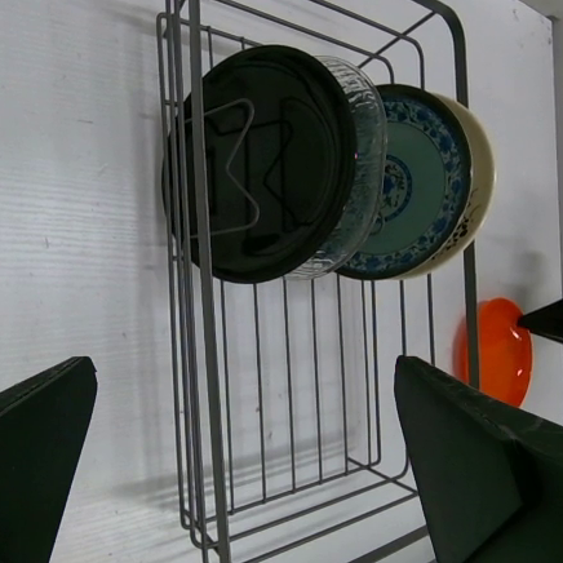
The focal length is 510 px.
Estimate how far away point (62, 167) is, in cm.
33.2
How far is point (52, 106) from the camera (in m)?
0.328
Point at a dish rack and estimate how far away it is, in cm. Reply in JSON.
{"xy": [284, 424], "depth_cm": 43.8}
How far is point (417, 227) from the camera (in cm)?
38.4
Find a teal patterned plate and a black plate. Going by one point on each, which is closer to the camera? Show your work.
Teal patterned plate: at (428, 172), depth ≈ 38.0 cm
Black plate: at (292, 162), depth ≈ 31.1 cm
Compare the depths: 31.1 < 38.0
Answer: black plate
